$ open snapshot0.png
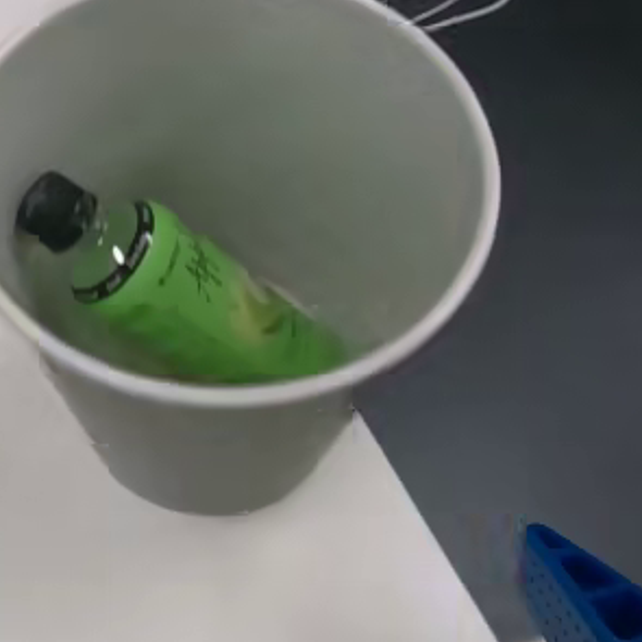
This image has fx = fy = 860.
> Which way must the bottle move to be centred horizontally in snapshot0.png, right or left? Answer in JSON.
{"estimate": "right"}
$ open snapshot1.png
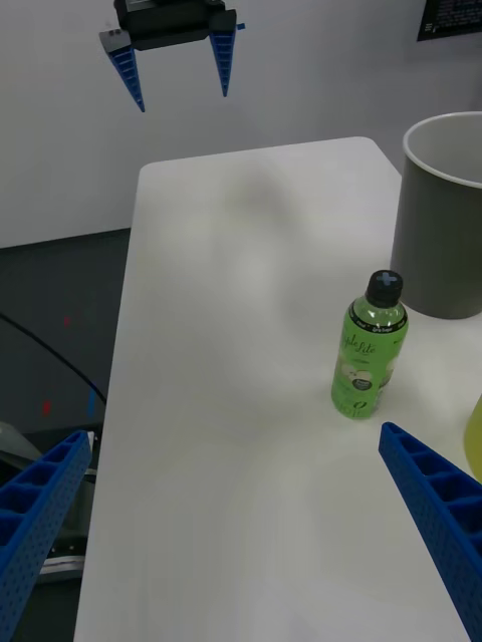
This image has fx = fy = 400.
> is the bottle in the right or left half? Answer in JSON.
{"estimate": "right"}
